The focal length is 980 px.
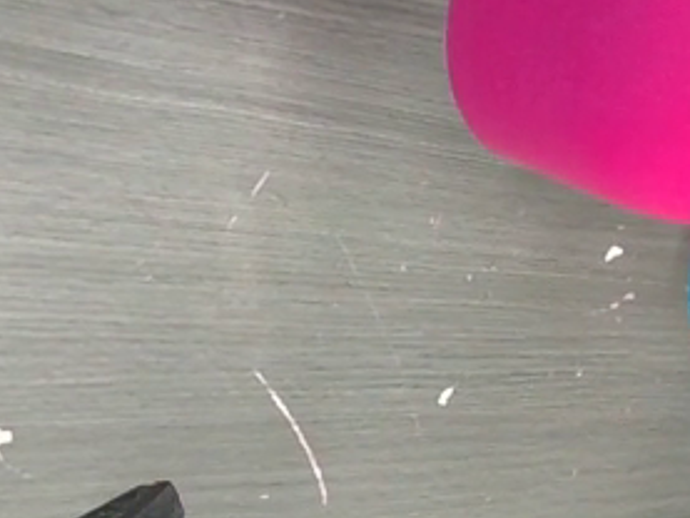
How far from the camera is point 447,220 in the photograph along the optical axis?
0.409 metres

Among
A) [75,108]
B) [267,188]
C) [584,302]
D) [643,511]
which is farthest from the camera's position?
[643,511]

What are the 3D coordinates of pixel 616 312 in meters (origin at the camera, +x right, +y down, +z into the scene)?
(0.135, 0.026, 0.475)

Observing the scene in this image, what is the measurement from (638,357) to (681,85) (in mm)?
314

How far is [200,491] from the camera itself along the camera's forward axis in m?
0.397

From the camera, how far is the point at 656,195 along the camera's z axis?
219 millimetres

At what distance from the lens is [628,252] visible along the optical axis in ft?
1.523

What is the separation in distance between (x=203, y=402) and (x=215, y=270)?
5.4cm

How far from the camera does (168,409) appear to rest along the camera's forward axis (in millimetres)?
378

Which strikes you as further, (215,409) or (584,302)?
(584,302)

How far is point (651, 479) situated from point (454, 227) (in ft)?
0.737

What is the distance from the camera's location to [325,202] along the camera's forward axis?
38.1cm

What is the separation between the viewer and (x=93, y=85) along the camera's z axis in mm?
329

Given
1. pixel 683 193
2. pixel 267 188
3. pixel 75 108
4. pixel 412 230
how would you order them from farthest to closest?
pixel 412 230, pixel 267 188, pixel 75 108, pixel 683 193

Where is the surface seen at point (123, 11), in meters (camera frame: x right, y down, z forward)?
(-0.068, -0.076, 0.326)

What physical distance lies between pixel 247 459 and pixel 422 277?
104 mm

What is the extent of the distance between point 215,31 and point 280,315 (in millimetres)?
108

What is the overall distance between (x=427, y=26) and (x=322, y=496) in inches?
7.93

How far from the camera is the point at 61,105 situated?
1.071ft

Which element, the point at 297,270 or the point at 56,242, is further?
the point at 297,270

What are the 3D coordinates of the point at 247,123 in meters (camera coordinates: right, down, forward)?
(-0.033, -0.046, 0.357)

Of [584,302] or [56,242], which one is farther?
[584,302]

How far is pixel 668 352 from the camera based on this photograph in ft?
1.650
